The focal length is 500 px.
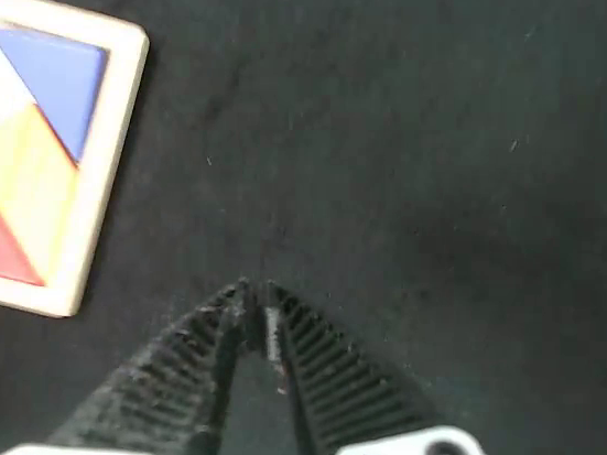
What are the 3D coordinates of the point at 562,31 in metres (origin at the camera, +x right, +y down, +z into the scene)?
(0.114, -0.087, 0.225)

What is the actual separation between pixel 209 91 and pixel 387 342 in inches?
5.25

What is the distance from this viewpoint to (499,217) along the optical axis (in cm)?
22.6

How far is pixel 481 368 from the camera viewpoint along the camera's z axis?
0.752 feet

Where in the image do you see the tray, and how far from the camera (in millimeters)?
(108, 181), 203 millimeters

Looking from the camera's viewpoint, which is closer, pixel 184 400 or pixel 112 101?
pixel 184 400

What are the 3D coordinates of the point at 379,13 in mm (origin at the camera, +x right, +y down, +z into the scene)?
(32, -91, 216)

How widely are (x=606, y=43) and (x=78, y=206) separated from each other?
0.784 feet

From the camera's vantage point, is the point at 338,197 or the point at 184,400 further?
the point at 338,197

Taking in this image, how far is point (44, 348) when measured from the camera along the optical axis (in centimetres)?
20.8

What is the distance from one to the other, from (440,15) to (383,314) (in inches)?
5.20

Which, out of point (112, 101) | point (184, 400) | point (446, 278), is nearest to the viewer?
point (184, 400)

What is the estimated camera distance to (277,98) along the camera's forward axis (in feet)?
0.700

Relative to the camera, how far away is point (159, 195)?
21.1 cm

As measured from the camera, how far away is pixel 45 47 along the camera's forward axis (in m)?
0.198

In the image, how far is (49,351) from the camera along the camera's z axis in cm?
20.8

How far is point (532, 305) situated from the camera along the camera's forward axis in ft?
0.755

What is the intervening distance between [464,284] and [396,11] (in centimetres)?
12.3
